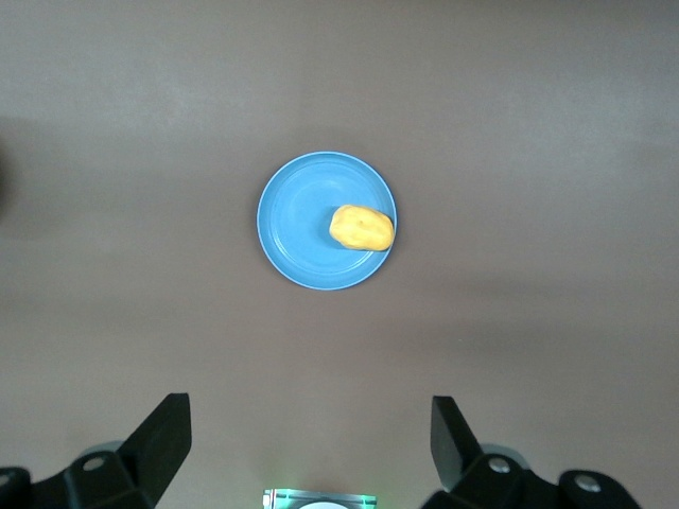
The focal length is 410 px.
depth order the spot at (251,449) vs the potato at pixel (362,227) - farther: The spot at (251,449).
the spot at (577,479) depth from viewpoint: 9.7 centimeters.
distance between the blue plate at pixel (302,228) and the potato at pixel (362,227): 9.9 centimeters.
